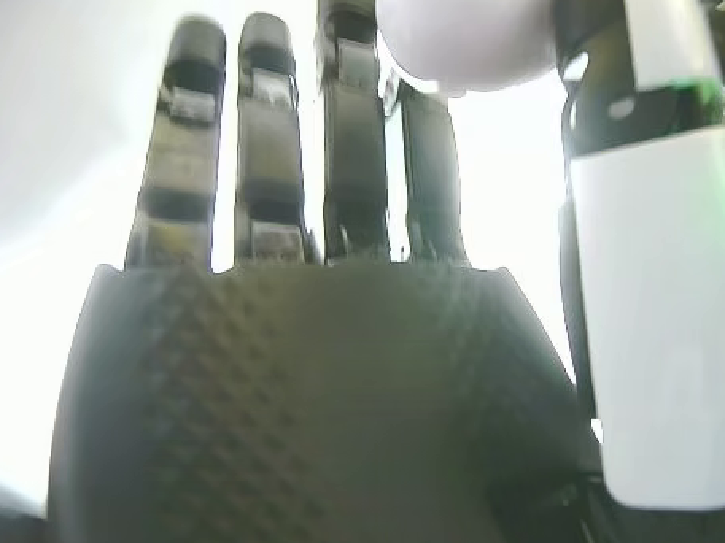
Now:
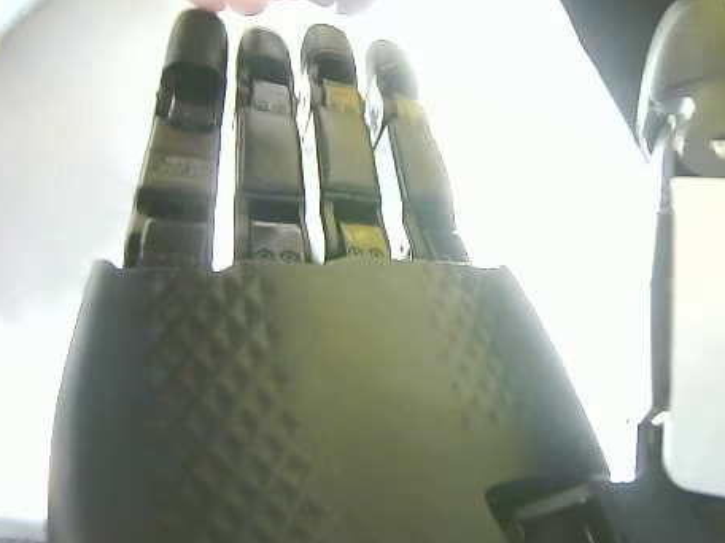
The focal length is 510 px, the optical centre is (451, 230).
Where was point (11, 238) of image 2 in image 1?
out of view
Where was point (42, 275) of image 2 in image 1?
[7, 203]
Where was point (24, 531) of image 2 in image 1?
out of view
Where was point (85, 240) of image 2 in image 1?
[58, 171]
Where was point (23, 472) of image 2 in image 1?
out of view
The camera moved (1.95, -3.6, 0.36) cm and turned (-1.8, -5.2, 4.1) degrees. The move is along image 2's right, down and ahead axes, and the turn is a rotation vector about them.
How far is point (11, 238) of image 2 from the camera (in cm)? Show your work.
Same point in image 1: out of view, so can't triangulate
Estimated depth: about 29.3 cm
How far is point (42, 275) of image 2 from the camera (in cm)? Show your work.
Same point in image 1: (7, 203)
Lens distortion: too large to triangulate
Estimated depth: about 30.5 cm
